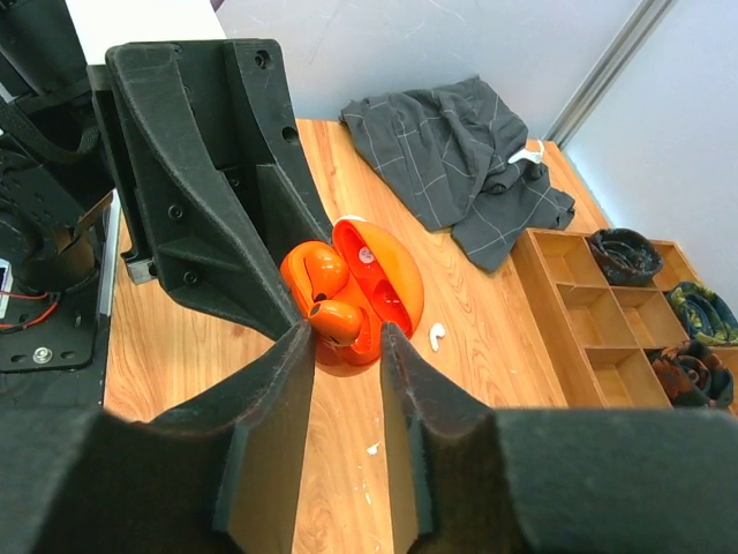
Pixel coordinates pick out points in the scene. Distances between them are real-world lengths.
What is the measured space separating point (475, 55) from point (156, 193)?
0.642m

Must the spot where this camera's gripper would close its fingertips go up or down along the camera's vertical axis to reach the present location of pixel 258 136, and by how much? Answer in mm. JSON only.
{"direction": "up", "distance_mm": 75}

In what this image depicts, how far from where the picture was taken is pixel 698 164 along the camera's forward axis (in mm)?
626

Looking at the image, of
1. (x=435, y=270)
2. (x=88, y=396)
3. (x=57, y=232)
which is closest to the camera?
(x=57, y=232)

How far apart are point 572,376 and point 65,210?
495mm

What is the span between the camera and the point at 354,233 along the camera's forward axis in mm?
155

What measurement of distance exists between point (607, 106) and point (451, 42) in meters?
0.311

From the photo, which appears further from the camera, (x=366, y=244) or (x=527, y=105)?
(x=527, y=105)

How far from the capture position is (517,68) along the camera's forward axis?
721mm

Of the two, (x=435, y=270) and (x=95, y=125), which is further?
(x=435, y=270)

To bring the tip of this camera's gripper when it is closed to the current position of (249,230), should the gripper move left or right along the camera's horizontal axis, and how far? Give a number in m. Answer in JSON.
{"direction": "left", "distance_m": 0.035}

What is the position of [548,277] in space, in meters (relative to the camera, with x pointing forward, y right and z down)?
(0.542, 0.221, 0.004)

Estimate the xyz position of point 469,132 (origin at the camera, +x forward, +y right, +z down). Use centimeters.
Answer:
(64.5, 15.0, -20.4)

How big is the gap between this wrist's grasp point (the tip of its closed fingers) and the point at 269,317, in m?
0.031

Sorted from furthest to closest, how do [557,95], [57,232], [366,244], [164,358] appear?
[557,95], [164,358], [57,232], [366,244]

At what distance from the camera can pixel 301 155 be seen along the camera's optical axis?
0.187 metres

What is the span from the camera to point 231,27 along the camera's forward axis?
56.8cm

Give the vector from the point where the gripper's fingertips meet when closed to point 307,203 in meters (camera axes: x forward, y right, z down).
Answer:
(0.028, -0.016, -0.047)

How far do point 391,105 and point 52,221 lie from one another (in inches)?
18.66

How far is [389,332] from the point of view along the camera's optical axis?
0.133 meters

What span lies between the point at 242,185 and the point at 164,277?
53 millimetres

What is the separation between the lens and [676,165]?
656 mm

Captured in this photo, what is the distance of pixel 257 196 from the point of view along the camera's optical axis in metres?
0.199

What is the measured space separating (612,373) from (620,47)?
1.719 ft

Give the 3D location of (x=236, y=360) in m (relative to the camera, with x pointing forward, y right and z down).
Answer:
(0.427, -0.123, 0.083)

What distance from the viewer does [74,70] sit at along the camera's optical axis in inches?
8.45

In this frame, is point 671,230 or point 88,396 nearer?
point 88,396
